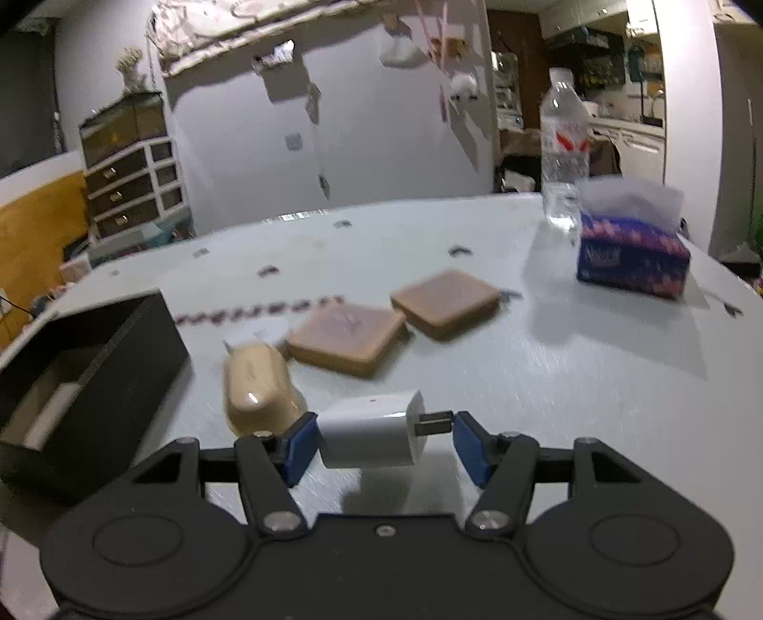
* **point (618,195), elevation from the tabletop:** 8.4 cm.
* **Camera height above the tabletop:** 16.1 cm.
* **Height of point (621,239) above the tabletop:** 5.1 cm.
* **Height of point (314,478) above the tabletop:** 0.0 cm.
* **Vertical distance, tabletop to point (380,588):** 10.8 cm.
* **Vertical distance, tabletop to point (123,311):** 5.9 cm.
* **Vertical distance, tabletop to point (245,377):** 3.9 cm.
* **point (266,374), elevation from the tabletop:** 3.8 cm.
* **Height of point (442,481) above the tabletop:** 0.0 cm.
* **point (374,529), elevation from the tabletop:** 10.3 cm.
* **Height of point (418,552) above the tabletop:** 10.4 cm.
